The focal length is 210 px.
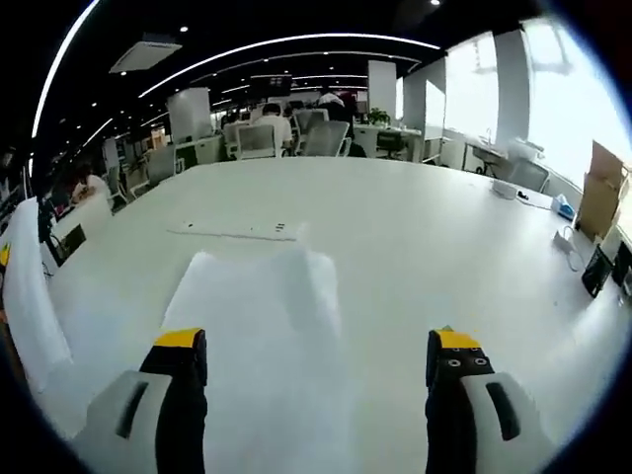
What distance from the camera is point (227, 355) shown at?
0.160 meters

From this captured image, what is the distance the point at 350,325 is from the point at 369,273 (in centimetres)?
8.2

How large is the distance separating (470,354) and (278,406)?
14.0 cm

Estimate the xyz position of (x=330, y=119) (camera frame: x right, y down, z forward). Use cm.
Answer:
(14.1, -123.9, 188.4)

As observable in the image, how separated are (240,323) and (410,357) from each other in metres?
0.170

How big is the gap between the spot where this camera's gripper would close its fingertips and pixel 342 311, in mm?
82

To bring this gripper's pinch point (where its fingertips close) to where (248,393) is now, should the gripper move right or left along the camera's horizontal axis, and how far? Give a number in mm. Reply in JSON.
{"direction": "left", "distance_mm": 68}

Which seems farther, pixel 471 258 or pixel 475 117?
pixel 475 117

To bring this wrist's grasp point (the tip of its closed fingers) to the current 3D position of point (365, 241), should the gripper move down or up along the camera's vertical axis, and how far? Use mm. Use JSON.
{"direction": "up", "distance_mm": 54}

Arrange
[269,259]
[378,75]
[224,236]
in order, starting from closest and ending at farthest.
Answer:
[269,259] → [224,236] → [378,75]

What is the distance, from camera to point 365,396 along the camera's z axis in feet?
0.419

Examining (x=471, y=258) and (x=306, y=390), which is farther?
(x=471, y=258)

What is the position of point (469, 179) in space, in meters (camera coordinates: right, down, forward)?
(0.592, -0.237, 0.620)

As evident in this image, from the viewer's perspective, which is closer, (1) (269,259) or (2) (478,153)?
(1) (269,259)

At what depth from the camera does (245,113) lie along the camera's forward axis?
3.369 meters

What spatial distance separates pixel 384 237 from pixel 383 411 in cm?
25.1

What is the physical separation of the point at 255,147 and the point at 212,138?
163.5 cm

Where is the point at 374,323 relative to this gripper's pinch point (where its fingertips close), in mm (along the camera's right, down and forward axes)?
(47, 27, 62)

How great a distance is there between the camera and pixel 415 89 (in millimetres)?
4092

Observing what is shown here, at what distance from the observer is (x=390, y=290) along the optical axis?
0.224 meters

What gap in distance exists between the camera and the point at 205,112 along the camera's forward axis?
523.8cm

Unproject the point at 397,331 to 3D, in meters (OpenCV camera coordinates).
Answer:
(0.079, 0.089, 0.178)

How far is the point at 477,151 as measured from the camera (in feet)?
5.971

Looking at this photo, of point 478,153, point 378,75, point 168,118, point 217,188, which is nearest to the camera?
point 217,188

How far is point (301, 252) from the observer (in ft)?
0.965

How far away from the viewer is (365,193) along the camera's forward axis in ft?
1.549

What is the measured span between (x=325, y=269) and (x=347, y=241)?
0.228 ft
